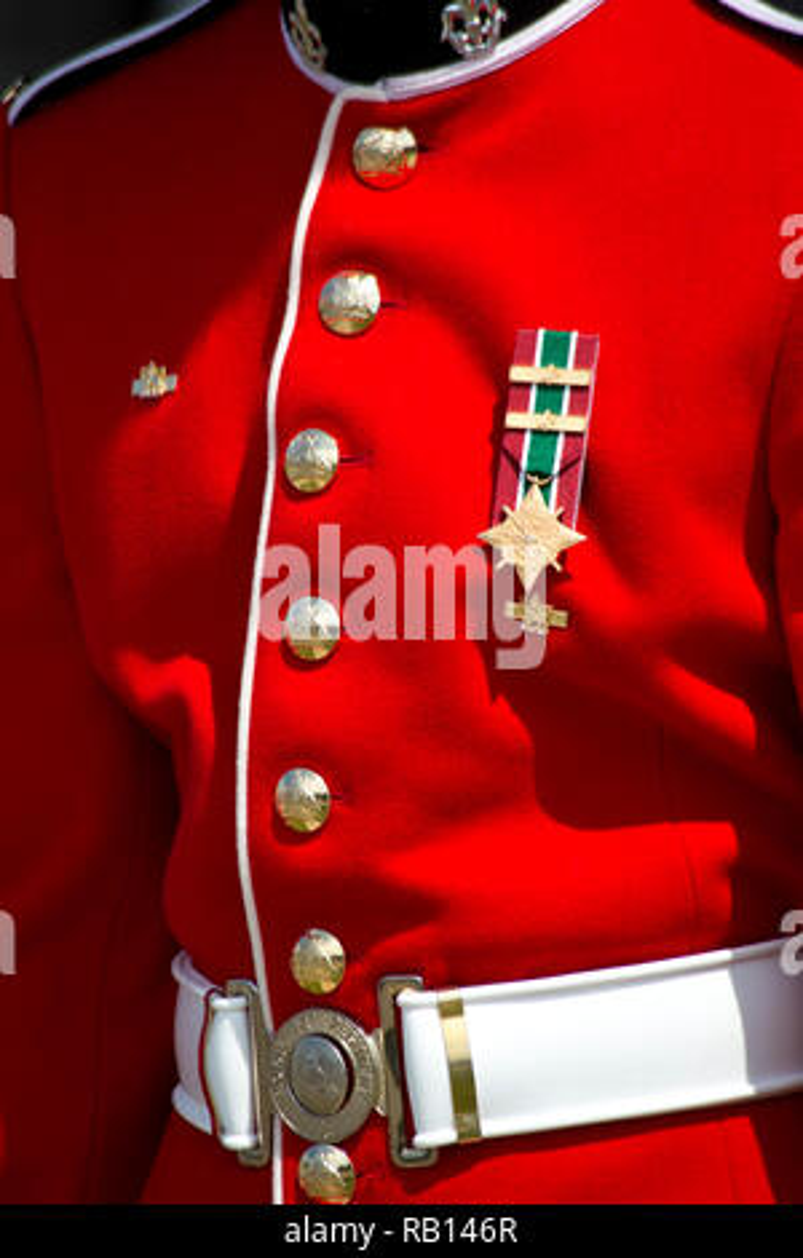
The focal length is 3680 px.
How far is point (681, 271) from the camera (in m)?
1.379
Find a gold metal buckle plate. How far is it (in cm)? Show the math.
Position in the image: (362, 1074)
Endpoints: (226, 994), (437, 1154)
Size in the image = sqrt((437 - 226)**2 + (1154 - 994)**2) = 265 px
Actual size ~ 10.2 cm
Depth = focal length * actual size / size in the image = 3680 * 10.2 / 265 = 141.6 cm
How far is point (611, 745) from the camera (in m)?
1.401
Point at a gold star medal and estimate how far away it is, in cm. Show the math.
Position in the image: (542, 464)
Endpoints: (525, 630), (558, 333)
Size in the image = sqrt((558 - 525)**2 + (630 - 333)**2) = 299 px
Actual size ~ 11.3 cm
Depth = focal length * actual size / size in the image = 3680 * 11.3 / 299 = 139.1 cm
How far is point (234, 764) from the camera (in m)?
1.443
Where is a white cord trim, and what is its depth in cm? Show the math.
Position in the image: (260, 555)
Endpoints: (277, 1197), (349, 89)
Size in the image = sqrt((349 - 277)**2 + (1197 - 89)**2) = 1110 px
Actual size ~ 43.5 cm
Depth = focal length * actual size / size in the image = 3680 * 43.5 / 1110 = 144.2 cm
